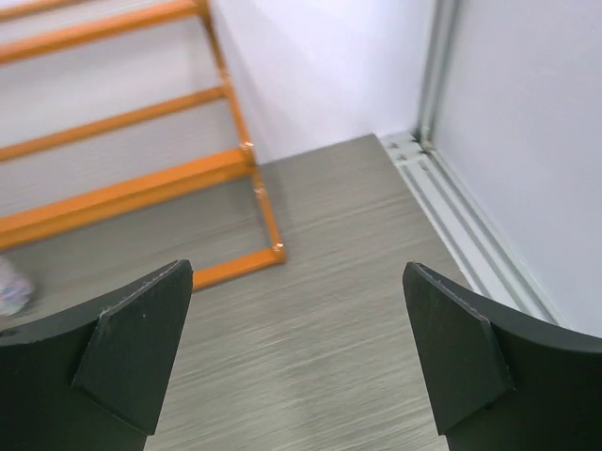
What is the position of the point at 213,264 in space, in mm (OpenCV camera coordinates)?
(-117, 52, 481)

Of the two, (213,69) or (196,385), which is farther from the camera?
(213,69)

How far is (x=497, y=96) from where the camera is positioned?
43.1 cm

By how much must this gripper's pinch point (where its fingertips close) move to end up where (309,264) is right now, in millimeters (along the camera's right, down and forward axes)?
(12, 32, 319)

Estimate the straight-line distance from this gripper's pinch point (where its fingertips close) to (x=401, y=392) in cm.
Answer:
28.5

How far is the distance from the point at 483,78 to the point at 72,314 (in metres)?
0.493

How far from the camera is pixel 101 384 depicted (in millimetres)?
83

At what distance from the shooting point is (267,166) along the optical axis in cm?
58.3

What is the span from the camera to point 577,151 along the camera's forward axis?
13.79 inches

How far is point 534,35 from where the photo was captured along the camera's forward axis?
355 mm

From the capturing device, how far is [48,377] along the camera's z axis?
0.066 metres

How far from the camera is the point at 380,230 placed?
48.7cm

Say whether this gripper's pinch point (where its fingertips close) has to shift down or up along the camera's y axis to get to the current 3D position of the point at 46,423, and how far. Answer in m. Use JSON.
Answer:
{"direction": "down", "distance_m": 0.019}

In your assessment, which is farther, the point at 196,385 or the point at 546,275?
the point at 546,275

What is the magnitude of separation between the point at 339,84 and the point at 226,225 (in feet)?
0.832

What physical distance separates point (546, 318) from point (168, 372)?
1.456 feet

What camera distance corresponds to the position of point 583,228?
1.215ft

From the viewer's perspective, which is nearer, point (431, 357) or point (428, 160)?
point (431, 357)

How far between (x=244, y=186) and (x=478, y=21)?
368mm

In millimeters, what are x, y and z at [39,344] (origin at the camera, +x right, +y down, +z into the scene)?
(-47, 21, 64)

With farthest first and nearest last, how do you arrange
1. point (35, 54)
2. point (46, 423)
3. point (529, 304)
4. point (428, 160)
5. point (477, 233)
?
point (428, 160)
point (477, 233)
point (529, 304)
point (35, 54)
point (46, 423)

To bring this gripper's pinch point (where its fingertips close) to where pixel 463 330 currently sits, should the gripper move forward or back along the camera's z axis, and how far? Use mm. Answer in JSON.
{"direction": "back", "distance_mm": 54}

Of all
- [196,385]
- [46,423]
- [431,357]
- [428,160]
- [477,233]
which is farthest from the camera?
[428,160]

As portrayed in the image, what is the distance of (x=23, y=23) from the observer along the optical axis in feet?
1.143

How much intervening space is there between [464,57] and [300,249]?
32.3cm

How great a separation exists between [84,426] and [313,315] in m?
0.361

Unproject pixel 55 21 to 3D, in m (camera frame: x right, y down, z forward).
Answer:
(-0.240, -0.198, 0.354)
